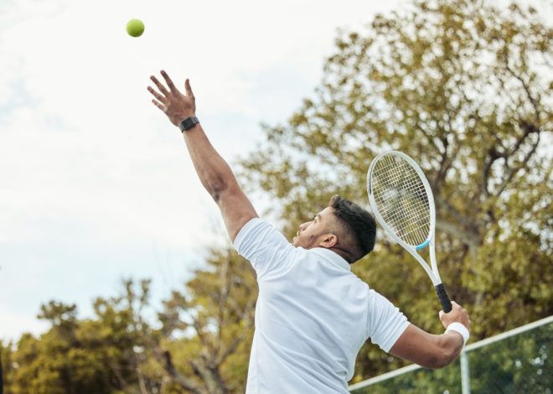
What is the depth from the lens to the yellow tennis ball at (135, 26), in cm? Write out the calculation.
Edges: (125, 28), (145, 28)
Actual size across the line of sight ≈ 11.5 cm
Size in the image = 145 - 125 = 20 px
Focal length ≈ 840 px
Depth = focal length * actual size / size in the image = 840 * 11.5 / 20 = 483.0 cm
